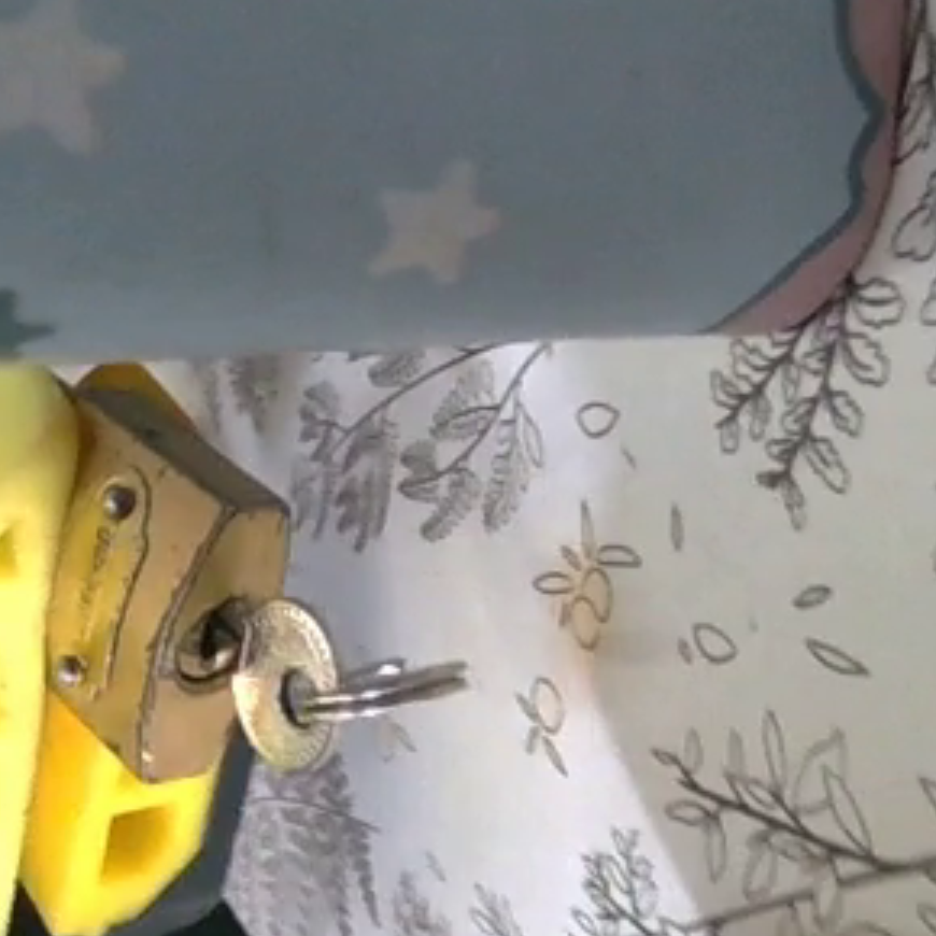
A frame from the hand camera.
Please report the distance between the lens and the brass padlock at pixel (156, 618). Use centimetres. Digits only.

11.4

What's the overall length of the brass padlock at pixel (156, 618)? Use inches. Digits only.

1.4

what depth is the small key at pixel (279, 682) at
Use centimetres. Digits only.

11.4

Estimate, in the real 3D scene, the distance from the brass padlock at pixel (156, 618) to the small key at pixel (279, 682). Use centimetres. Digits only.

1.2

